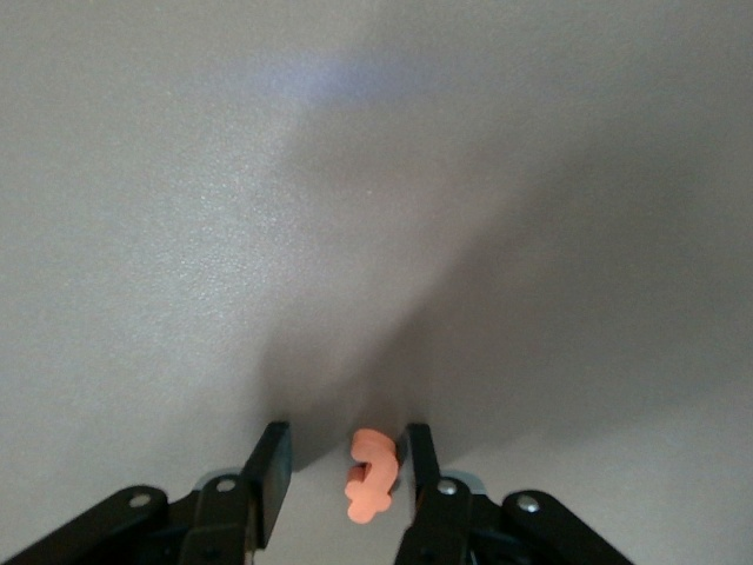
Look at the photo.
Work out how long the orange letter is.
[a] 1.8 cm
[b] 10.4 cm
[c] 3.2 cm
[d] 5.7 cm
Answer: c
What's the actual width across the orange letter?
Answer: 1.7 cm
